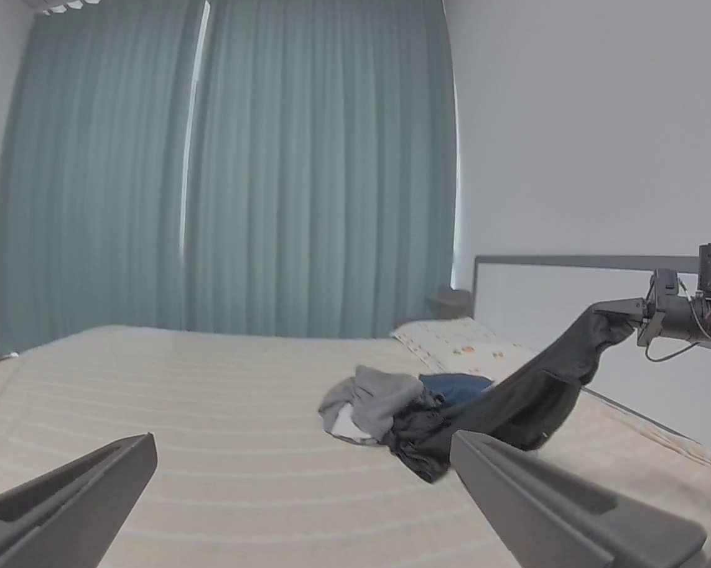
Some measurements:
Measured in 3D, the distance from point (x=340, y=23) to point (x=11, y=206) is 2.7m.
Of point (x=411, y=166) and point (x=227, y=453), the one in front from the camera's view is point (x=227, y=453).
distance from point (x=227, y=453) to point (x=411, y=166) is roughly 1.9m
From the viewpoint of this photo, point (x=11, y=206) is 1.5m away.
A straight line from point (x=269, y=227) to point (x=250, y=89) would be 0.9m long.
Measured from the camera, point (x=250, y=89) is 1.7m away.
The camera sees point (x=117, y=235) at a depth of 1.7m.
